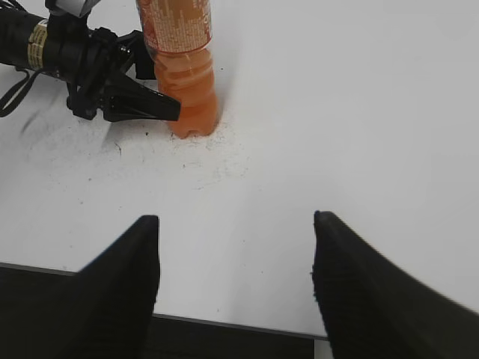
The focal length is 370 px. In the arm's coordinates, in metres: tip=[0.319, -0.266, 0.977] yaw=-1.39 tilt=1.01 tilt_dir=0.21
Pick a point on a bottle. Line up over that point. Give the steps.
Bottle: at (187, 81)
Where the gripper would land: (244, 338)
Error right in the image ≈ -0.044 m
Error up in the image ≈ 0.193 m
Image right, in the arm's axes = (cos(yaw), sin(yaw)) = (cos(-1.39), sin(-1.39)) = (0.180, -0.984)
Image up, in the arm's axes = (-sin(yaw), cos(yaw)) = (0.984, 0.180)
Move = error right × image right + error up × image up = -0.044 × (0.180, -0.984) + 0.193 × (0.984, 0.180) = (0.182, 0.078) m
New position = tip + move = (0.319, -0.266) + (0.182, 0.078) = (0.501, -0.188) m
Length of the move = √(0.182² + 0.078²) = 0.198 m
Lined up before moving (within 0.02 m)? 0.198 ≥ 0.02, so no
